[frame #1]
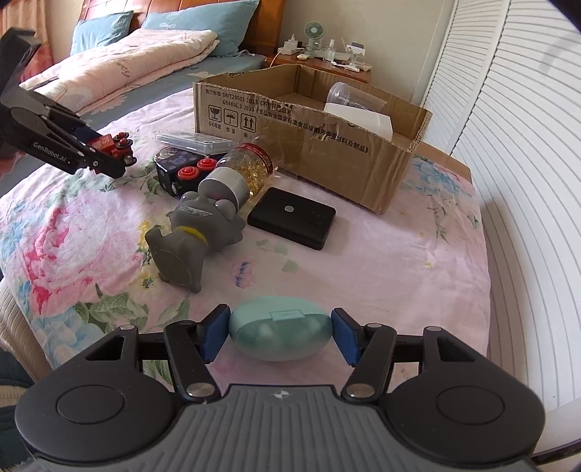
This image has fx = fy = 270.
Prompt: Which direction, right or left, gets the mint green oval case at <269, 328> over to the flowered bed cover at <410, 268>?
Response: right

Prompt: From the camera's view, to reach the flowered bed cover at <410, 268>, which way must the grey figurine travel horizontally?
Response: right

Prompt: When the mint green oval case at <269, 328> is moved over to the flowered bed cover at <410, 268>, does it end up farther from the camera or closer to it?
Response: farther

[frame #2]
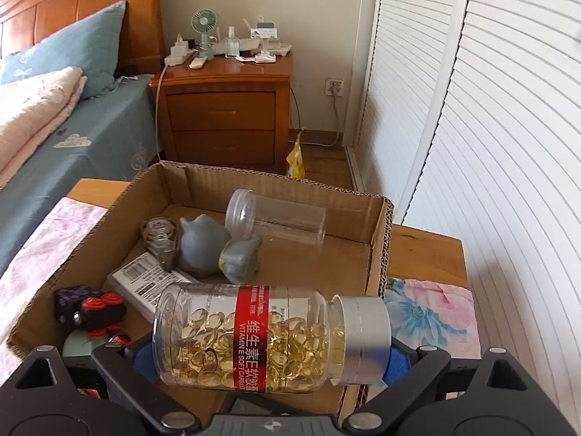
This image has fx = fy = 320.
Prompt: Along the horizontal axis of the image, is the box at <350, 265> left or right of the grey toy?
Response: right

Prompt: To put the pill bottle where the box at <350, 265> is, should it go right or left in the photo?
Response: right

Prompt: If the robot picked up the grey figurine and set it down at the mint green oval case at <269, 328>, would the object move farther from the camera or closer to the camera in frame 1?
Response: closer

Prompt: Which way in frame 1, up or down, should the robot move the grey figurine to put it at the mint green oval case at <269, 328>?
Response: down

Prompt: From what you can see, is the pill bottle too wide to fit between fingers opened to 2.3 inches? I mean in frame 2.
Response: no

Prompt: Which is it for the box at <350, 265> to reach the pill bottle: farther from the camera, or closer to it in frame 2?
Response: closer

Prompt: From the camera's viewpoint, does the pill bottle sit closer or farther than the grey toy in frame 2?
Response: closer

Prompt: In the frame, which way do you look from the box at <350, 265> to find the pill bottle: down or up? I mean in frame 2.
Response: down

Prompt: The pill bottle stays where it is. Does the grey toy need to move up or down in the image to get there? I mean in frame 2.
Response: down

